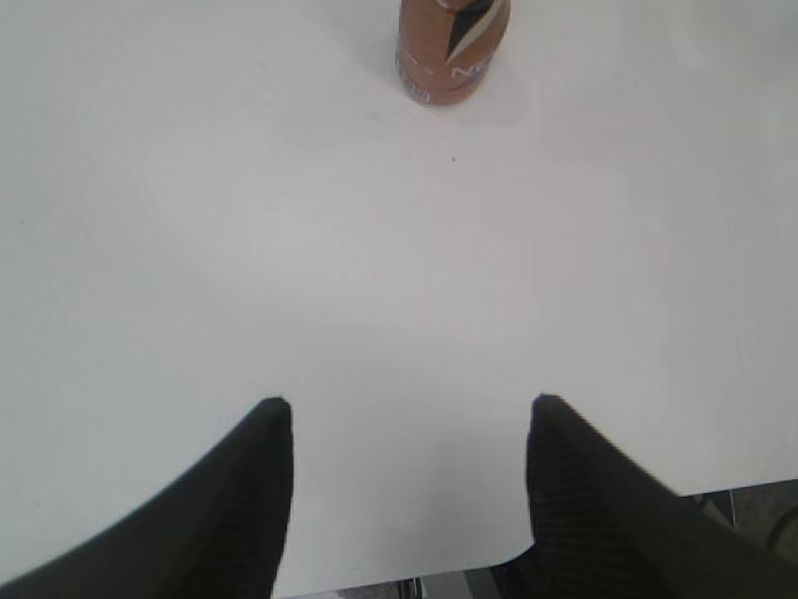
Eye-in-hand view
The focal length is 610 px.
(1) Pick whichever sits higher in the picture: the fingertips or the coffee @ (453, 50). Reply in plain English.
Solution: In the picture, the coffee @ (453, 50) appears higher than the fingertips.
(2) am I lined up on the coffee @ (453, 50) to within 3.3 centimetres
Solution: no
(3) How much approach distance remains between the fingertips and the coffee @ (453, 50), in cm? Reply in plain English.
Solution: To be level with the coffee @ (453, 50), the gripper must still advance 22.7 centimetres.
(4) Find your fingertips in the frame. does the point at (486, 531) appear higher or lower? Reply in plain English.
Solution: In the frame, the point at (486, 531) appears lower than the fingertips.
